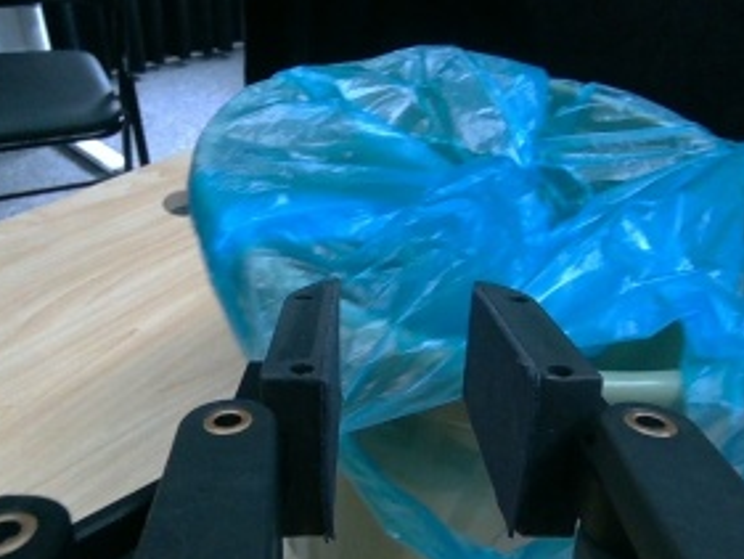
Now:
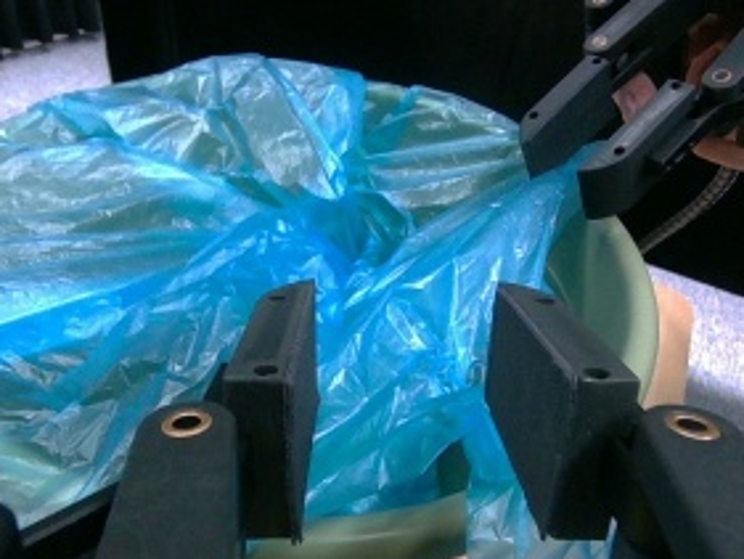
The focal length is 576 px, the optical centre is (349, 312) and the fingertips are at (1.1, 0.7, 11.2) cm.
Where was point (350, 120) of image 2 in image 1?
[536, 105]
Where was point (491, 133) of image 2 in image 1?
[663, 126]
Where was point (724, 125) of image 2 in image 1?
out of view
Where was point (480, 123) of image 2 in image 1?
[652, 117]
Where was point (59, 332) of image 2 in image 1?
[337, 226]
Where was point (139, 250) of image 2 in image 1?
[378, 180]
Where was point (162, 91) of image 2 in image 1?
[376, 71]
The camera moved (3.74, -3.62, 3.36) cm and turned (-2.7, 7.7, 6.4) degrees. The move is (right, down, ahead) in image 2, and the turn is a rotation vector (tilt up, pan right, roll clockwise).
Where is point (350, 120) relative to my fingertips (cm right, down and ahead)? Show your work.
Match in image 1: (536, 105)
Lens distortion: small
Without the rotation = (536, 105) rotated by (2.7, -7.7, -6.4) degrees = (431, 66)
Shift in x = 431 − 350 = 81 px
Pixels from centre = 431 − 349 = 82 px
Depth = (focal length × move right − pixels from centre × move ahead) ÷ shift = (576 × 3.74 − 82 × 3.36) ÷ 81 = (2154.24 − 275.52) ÷ 81 = 1878.72 ÷ 81 = 23.2 cm
Right of the camera = (x − centre x) × depth ÷ focal length = (350 − 349) × 23.2 ÷ 576 = 0.0 cm
Down from the camera = (y − centre y) × depth ÷ focal length = (120 − 312) × 23.2 ÷ 576 = -7.7 cm
Offset = (right, down, depth) − fingertips = (0.0, -7.7, 23.2) − (1.1, 0.7, 11.2) = (-1.1, -8.4, 12.0) cm
If I closed now, would that point be between the fingertips? no
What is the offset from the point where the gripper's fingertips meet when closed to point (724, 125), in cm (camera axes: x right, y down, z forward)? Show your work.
Match in image 1: out of view, so can't triangulate
Depth by eye ≈ 17.5 cm
Right of the camera = (x − centre x) × depth ÷ focal length = (724 − 349) × 17.5 ÷ 576 = 11.4 cm
Down from the camera = (y − centre y) × depth ÷ focal length = (125 − 312) × 17.5 ÷ 576 = -5.7 cm
Offset = (right, down, depth) − fingertips = (11.4, -5.7, 17.5) − (1.1, 0.7, 11.2) = (10.3, -6.4, 6.3) cm
If I closed now, would that point be between the fingertips? no
